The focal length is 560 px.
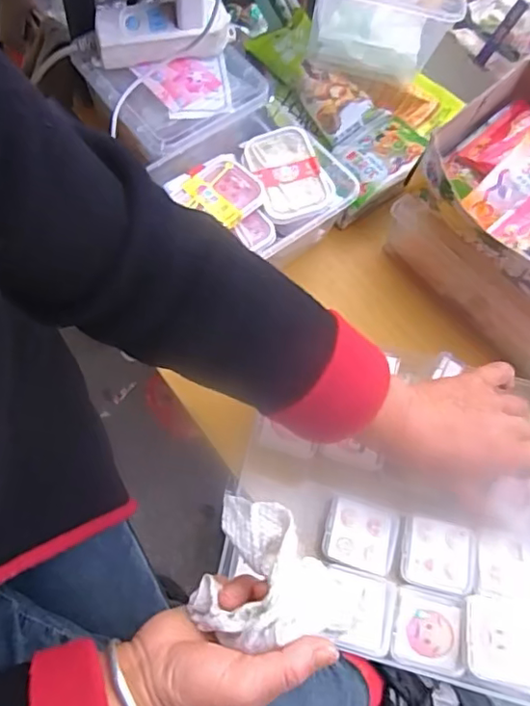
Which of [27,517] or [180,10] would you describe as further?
[180,10]

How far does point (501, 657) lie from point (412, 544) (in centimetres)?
8.9

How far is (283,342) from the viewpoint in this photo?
362 mm

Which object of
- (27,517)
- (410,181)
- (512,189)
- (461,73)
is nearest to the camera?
(27,517)

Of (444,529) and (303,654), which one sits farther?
(444,529)

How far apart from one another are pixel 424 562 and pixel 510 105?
39.4 centimetres

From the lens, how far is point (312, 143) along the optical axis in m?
0.517

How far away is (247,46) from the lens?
598mm

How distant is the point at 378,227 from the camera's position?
0.580m

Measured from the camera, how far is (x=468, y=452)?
1.393 ft

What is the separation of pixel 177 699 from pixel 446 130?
448 mm

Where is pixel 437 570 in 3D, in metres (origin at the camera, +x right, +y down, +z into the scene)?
(0.127, 0.165, 0.465)

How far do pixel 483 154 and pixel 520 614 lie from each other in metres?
0.366

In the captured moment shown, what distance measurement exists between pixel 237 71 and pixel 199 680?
0.511 m

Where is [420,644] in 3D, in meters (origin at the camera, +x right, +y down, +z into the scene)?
(0.110, 0.213, 0.448)

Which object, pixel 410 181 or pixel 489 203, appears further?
pixel 410 181

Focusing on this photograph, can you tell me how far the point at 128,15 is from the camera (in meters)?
0.503

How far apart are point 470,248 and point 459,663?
0.320m

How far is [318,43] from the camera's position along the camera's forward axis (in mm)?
556

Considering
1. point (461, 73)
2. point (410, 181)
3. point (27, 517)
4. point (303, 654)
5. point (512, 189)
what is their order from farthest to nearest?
point (461, 73) → point (410, 181) → point (512, 189) → point (27, 517) → point (303, 654)

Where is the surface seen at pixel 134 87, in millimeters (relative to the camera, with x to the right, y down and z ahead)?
(-128, -257, 515)

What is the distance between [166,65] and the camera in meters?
0.521

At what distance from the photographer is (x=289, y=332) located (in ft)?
1.198
